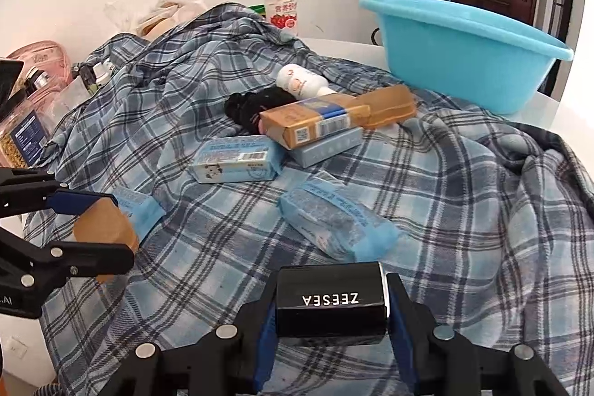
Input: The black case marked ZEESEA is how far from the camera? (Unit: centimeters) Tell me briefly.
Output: Approximately 9.3 cm.
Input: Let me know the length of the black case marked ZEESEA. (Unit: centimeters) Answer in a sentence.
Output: I make the black case marked ZEESEA about 4.1 cm.
